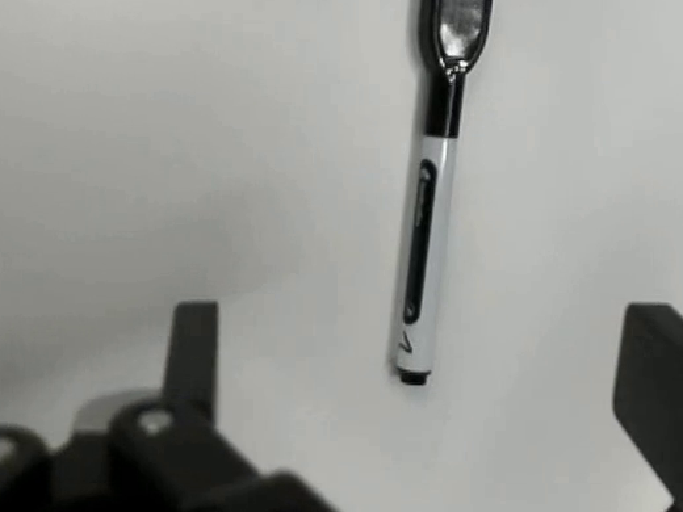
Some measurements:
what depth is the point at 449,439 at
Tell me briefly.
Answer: The point at 449,439 has a depth from the camera of 32.3 cm.
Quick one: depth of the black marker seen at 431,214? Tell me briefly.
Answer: The camera sees the black marker seen at 431,214 at a depth of 30.1 cm.
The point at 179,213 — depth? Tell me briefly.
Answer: The point at 179,213 has a depth from the camera of 28.1 cm.
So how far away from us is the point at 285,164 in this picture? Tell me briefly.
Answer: The point at 285,164 is at a depth of 28.6 cm.
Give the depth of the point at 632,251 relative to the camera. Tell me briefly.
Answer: Relative to the camera, the point at 632,251 sits at a depth of 32.7 cm.
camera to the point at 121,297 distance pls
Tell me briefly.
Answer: Looking through the camera, the point at 121,297 is about 28.1 cm away.
